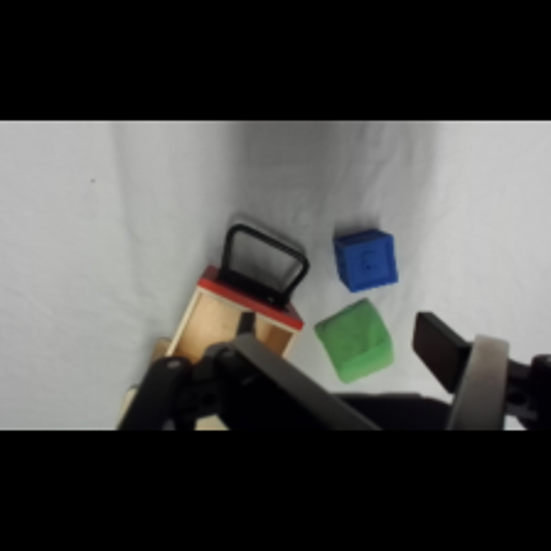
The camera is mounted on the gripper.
Q1. Work out how far the spot at (500, 242) is from the camera's viewpoint. Give it in inches. Use a full sentence.
A1. The distance from the camera to the spot at (500, 242) comes out to 15.5 inches.

Q2. How far does the spot at (183, 205) lie from the point of view of this shot? Give it in inches. Use a full sentence.
A2. The camera is separated from the spot at (183, 205) by 14.0 inches.

Q3. Find the depth of the spot at (404, 148). Give it in inches. Use a full sentence.
A3. Seen from the camera, the spot at (404, 148) lies at a depth of 14.0 inches.

Q4. How far does the blue cube at pixel (367, 259) lie from the point of view of this shot? Give it in inches. Use a full sentence.
A4. From the viewpoint of this photo, the blue cube at pixel (367, 259) is 13.1 inches away.

Q5. Please determine whether the spot at (178, 318) is closer to the camera than the spot at (207, 148).
A5. No

Q6. How far into the scene is the spot at (239, 207), counting from the camera? Give it in inches. Use a full sentence.
A6. The camera depth at the spot at (239, 207) is 14.2 inches.

Q7. Work out how far the spot at (274, 151) is from the camera's viewpoint. Give it in inches. Use a full sentence.
A7. Measured from the camera, the spot at (274, 151) is 13.6 inches away.

